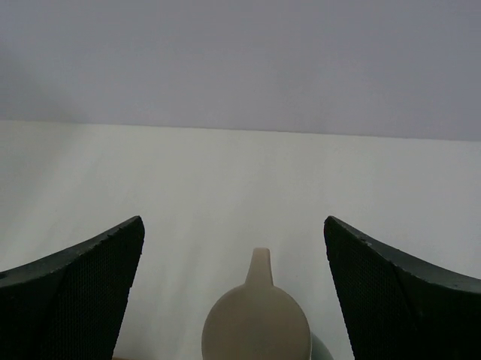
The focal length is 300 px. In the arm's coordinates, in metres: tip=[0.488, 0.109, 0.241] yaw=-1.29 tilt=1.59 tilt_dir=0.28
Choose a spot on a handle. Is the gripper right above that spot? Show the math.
Handle: at (259, 275)
Where the gripper would land: (270, 333)
Offset right in the picture: about 0.011 m, after correcting for the viewing angle (in raw pixels, the point is left of the landing spot)
Offset up in the picture: about -0.024 m, after correcting for the viewing angle (in raw pixels, the point is above the landing spot)
Picture right, in the arm's axes = (cos(yaw), sin(yaw)) = (cos(-1.29), sin(-1.29)) = (0.277, -0.961)
Picture up, in the arm's axes = (-sin(yaw), cos(yaw)) = (0.961, 0.277)
Move = offset right * picture right + offset up * picture up = 0.011 * (0.277, -0.961) + (-0.024) * (0.961, 0.277) = (-0.020, -0.017) m
New position = tip + move = (0.488, 0.109) + (-0.020, -0.017) = (0.468, 0.092) m
Length of the move = sqrt((-0.020)^2 + (-0.017)^2) = 0.026 m
Lined up (within 0.02 m)? 0.026 >= 0.02, so no
